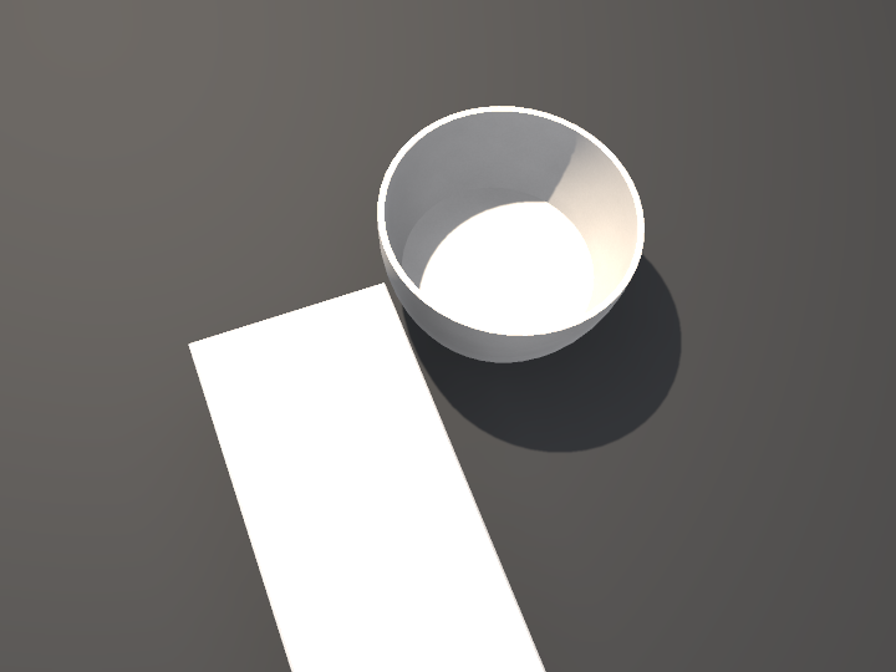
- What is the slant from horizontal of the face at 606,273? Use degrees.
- 73°
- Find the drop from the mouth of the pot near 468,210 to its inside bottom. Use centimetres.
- 4.2 cm
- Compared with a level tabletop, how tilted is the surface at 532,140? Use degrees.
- 84°
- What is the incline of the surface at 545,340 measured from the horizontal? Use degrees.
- 87°
